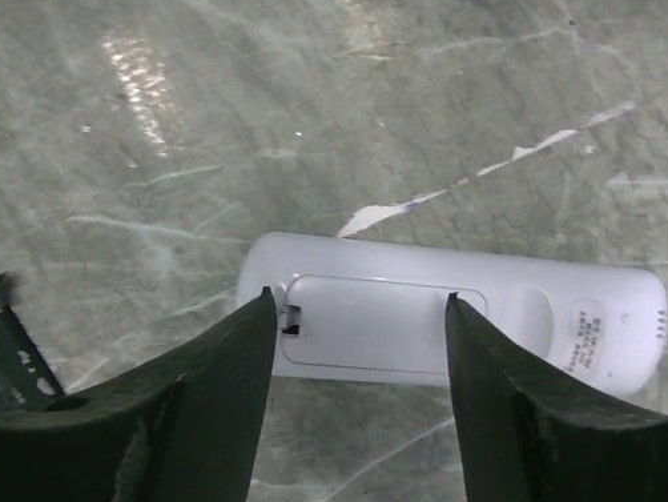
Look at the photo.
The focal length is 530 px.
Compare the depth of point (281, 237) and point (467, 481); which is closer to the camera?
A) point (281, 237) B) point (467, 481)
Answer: B) point (467, 481)
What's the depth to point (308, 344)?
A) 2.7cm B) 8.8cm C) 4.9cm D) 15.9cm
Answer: D) 15.9cm
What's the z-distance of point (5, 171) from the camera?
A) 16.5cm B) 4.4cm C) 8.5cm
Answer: A) 16.5cm
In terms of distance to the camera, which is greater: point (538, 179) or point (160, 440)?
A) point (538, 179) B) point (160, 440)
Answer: A) point (538, 179)
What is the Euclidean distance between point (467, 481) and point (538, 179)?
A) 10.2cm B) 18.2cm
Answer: A) 10.2cm
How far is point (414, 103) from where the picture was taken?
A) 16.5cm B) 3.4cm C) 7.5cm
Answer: A) 16.5cm
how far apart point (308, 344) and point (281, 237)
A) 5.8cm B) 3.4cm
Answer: B) 3.4cm
